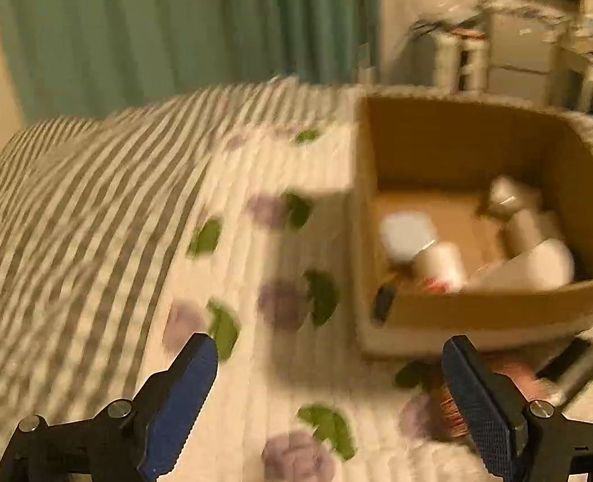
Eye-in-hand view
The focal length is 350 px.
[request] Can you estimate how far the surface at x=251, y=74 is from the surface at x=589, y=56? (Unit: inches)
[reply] 79.8 inches
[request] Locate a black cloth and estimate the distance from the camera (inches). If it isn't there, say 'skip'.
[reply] skip
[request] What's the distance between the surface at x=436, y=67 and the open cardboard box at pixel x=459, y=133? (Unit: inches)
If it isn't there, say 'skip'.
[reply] 57.9 inches
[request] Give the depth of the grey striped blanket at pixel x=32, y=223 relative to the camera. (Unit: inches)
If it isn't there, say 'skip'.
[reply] 10.2 inches
